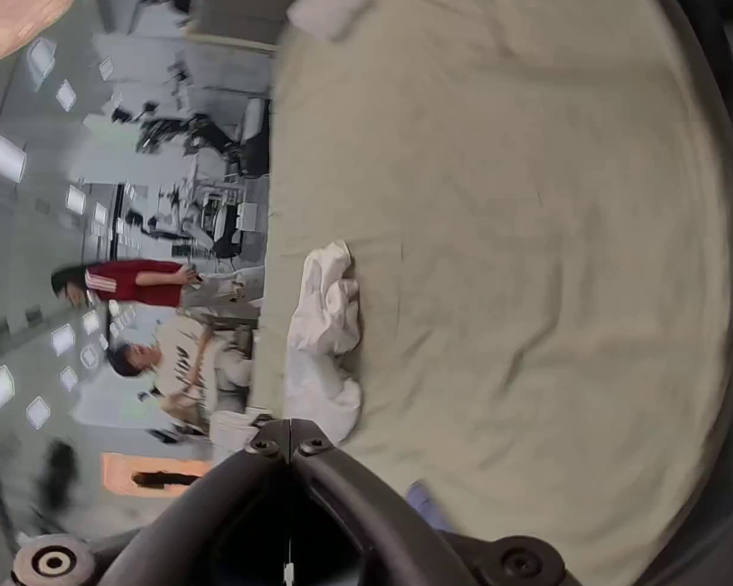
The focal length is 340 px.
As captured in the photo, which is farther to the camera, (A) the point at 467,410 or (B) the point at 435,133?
(B) the point at 435,133

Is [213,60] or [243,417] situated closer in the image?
[243,417]

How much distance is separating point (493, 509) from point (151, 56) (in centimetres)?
349.3

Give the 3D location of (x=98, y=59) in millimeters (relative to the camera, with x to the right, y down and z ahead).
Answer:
(-2272, -2142, 1862)

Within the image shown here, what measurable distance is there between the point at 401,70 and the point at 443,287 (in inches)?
12.20

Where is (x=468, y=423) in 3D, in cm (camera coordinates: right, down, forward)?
(10.9, 13.2, 32.9)

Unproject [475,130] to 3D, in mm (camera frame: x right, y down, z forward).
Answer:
(122, -166, 325)

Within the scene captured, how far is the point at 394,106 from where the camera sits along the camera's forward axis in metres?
0.443

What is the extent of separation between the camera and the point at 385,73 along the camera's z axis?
45.1 cm

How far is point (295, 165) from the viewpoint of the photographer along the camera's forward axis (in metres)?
0.808

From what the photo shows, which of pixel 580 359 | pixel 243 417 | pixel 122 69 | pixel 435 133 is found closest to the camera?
pixel 580 359

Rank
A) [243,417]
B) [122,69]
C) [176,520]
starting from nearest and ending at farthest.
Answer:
[176,520], [243,417], [122,69]

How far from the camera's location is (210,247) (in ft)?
12.827

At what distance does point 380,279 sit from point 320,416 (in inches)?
9.73

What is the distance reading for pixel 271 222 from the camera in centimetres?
99.3

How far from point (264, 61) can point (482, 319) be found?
10.572 ft

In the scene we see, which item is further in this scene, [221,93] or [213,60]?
[221,93]

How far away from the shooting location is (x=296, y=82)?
2.627ft

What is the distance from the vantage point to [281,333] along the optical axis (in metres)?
0.856

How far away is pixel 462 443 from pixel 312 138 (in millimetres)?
661

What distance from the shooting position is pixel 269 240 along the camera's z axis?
1001 mm

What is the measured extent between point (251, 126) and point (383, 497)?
285.7cm

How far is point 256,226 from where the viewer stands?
323.0 cm
